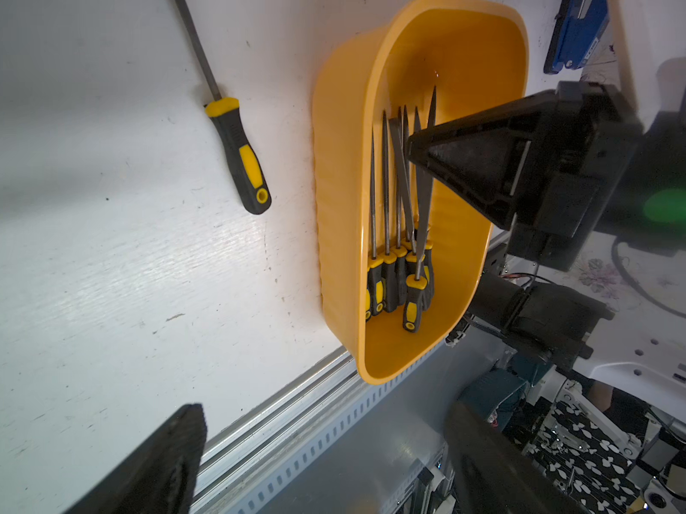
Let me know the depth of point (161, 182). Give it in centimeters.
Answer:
about 14.4 cm
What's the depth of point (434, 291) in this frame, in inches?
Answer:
about 12.1 in
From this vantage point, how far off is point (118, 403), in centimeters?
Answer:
about 17.1 cm
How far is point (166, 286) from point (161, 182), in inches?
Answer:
about 2.3 in
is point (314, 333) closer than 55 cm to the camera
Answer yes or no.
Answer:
yes
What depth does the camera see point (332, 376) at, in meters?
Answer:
about 0.310 m
